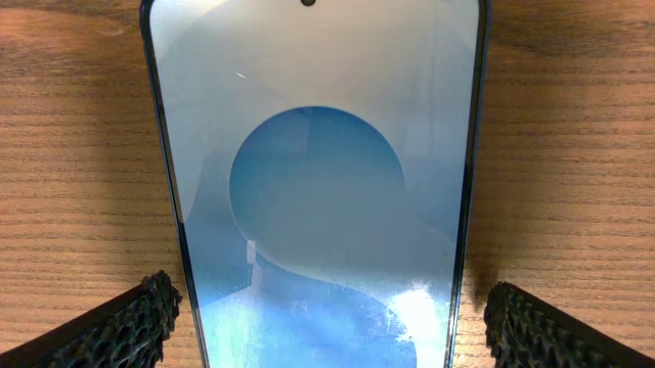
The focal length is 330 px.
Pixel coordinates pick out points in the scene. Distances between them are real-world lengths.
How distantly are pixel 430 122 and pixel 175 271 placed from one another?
8.6 cm

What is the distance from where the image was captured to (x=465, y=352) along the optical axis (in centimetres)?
10.7

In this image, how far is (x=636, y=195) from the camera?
8.9 centimetres

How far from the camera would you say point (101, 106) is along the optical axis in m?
0.087

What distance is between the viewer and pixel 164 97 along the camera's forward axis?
0.081 metres

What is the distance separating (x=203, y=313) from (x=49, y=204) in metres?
0.055

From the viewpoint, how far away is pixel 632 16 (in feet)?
0.250

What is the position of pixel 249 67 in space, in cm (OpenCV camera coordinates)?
(-1.9, -2.7, 7.7)

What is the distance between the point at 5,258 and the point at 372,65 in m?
0.125

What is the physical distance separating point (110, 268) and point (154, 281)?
21 millimetres

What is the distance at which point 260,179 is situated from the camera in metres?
0.085

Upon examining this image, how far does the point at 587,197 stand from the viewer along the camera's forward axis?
9.0 cm

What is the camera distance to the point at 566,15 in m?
0.077

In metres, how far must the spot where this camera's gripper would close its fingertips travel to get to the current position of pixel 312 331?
0.011

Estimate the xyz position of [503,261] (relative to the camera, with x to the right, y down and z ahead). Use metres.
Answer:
(0.050, 0.023, 0.097)

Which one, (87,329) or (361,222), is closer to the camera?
(87,329)

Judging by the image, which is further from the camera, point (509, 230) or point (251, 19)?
point (509, 230)

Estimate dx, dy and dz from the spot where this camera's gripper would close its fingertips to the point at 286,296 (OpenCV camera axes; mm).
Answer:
(-12, -1, 0)

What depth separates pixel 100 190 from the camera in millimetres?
95

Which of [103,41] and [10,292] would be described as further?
[10,292]

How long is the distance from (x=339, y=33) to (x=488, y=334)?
3.78 inches

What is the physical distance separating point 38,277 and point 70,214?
0.089 feet

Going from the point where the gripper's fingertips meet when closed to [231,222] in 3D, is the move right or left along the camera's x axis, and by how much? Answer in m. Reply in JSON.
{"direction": "left", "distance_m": 0.025}

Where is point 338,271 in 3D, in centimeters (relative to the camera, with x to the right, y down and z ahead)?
(0.2, 2.4, 9.2)
